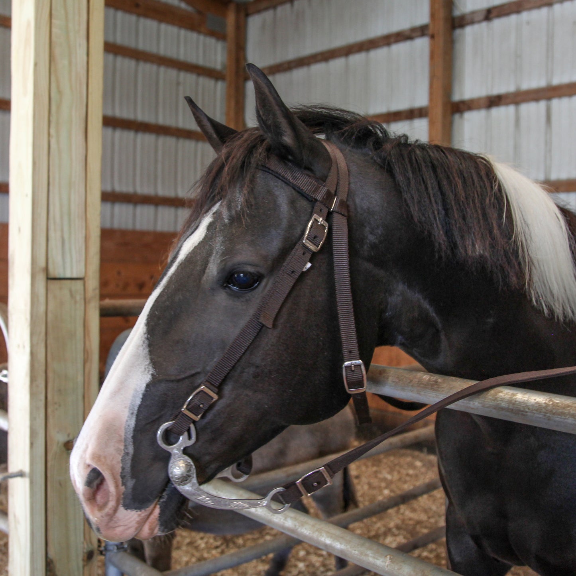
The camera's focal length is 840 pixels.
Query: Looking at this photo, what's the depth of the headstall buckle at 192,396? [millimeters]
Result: Seen from the camera, the headstall buckle at 192,396 lies at a depth of 1047 millimeters.
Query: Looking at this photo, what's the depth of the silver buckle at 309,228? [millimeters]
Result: Seen from the camera, the silver buckle at 309,228 lies at a depth of 1068 millimeters.
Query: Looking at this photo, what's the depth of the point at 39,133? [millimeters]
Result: Seen from the camera, the point at 39,133 lies at a depth of 1306 millimeters.
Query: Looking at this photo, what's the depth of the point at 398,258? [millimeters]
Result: Seen from the camera, the point at 398,258 lies at a depth of 1124 millimeters.
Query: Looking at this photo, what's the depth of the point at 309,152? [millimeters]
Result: Seen from the camera, the point at 309,152 lies at a depth of 1093 millimeters.
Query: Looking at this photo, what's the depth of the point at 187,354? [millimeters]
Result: Seen from the camera, the point at 187,354 lies at a depth of 1049 millimeters.
